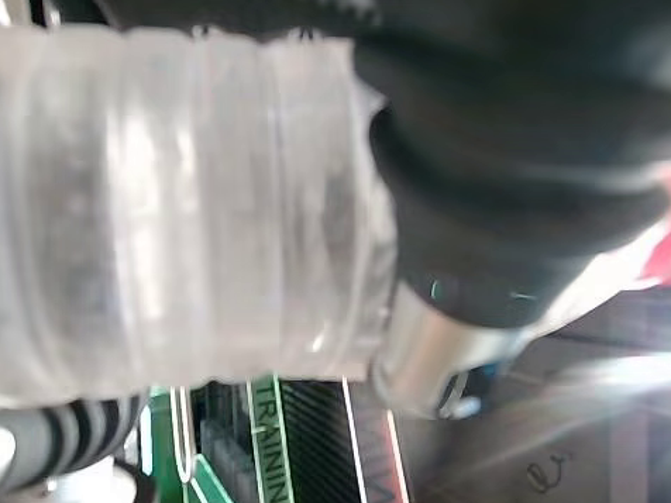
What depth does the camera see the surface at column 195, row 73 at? Around 8.8 centimetres
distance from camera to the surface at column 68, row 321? Around 8.3 centimetres
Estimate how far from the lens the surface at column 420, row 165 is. Around 7.1 centimetres
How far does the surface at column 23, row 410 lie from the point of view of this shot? Around 10.9 centimetres
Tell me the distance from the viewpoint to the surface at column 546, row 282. Around 7.4 centimetres
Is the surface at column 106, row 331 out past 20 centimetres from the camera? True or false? False
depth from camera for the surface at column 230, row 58 Around 9.1 centimetres
